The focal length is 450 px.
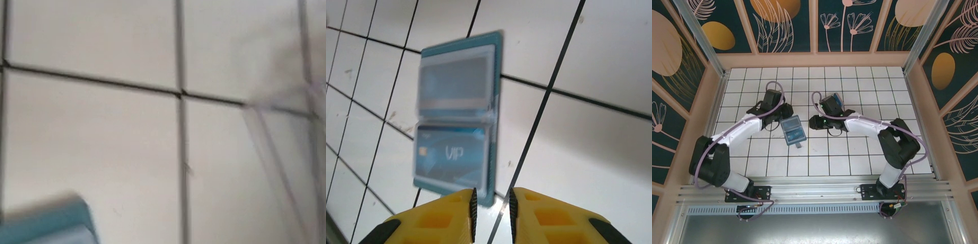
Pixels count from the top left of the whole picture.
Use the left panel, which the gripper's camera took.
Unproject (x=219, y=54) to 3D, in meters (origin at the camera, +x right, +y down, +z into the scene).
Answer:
(0.033, -0.040, 0.282)

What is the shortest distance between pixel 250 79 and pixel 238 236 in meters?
0.10

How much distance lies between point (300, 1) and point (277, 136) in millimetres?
104

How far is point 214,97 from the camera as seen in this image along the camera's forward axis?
0.27 metres

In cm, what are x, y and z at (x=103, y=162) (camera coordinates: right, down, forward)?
(-3.1, 2.1, 22.5)

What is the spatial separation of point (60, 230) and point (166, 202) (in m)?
0.06

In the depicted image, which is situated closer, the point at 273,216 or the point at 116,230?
the point at 116,230

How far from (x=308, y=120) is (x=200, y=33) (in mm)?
94

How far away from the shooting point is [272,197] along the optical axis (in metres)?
0.27

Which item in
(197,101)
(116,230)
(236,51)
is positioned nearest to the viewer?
(116,230)

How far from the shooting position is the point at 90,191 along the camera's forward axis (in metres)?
0.22

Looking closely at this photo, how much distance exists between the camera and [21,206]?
0.654ft

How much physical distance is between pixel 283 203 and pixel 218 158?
53 mm

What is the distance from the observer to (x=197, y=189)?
0.25 meters

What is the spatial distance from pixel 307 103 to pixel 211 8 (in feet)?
0.29

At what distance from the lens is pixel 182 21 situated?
274mm

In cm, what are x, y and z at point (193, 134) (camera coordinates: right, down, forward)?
(1.7, 0.8, 25.8)

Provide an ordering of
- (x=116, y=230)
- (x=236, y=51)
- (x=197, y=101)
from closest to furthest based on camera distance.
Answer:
1. (x=116, y=230)
2. (x=197, y=101)
3. (x=236, y=51)

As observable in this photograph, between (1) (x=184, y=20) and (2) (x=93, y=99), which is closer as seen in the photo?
(2) (x=93, y=99)

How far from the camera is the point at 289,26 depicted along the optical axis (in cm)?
31.9

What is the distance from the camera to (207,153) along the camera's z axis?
10.18 inches

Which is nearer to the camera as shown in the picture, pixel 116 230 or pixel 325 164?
pixel 116 230

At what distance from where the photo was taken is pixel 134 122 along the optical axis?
0.24m
